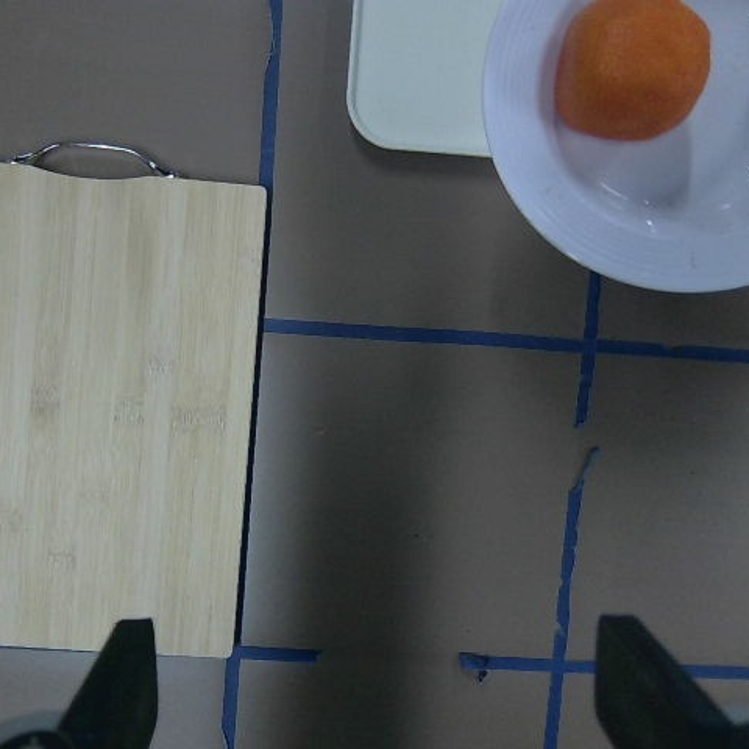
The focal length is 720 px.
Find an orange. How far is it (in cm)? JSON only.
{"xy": [637, 55], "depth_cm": 34.4}
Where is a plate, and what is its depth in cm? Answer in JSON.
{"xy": [699, 206], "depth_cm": 38.0}
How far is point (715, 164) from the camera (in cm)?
38.1
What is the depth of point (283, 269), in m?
0.508
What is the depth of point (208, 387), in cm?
49.7
